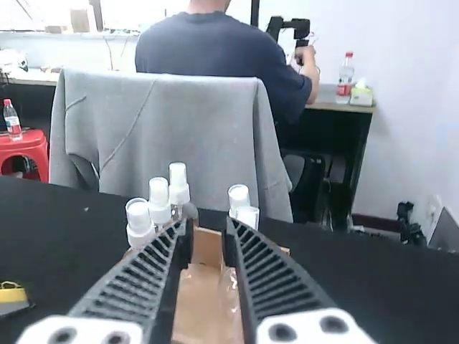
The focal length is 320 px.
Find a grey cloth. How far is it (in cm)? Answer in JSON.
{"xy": [166, 129], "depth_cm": 64.3}
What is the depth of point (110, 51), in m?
1.682
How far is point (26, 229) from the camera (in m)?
0.475
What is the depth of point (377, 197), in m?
1.556
